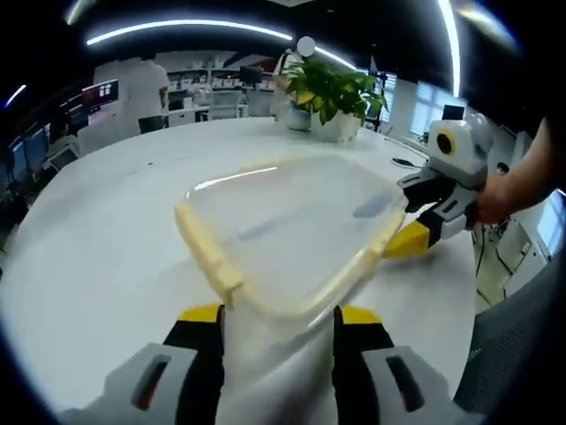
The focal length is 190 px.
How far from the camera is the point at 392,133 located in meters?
4.13

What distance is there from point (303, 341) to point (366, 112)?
0.71 metres

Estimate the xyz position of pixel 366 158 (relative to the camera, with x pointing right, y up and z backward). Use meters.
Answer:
(0.260, 0.182, -0.502)

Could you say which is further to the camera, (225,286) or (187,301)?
(187,301)

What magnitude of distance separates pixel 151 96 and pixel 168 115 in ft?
1.78

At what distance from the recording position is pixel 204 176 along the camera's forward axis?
0.946 feet

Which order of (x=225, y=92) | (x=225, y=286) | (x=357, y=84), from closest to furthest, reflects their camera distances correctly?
1. (x=225, y=286)
2. (x=357, y=84)
3. (x=225, y=92)

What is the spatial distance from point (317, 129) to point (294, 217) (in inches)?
22.30

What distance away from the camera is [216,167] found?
1.059ft

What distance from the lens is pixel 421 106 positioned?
321.1 cm

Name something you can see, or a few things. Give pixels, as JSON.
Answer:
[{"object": "white table", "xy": [98, 230]}, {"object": "clear plastic food container", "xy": [287, 232]}]

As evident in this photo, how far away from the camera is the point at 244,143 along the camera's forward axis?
470 mm

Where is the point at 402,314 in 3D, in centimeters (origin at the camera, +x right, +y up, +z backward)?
(10.8, -8.4, -12.3)

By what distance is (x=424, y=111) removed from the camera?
10.515 feet

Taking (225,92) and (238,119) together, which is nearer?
(238,119)

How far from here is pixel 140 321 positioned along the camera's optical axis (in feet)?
0.31

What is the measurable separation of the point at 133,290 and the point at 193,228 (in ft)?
0.31

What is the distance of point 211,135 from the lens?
563 millimetres
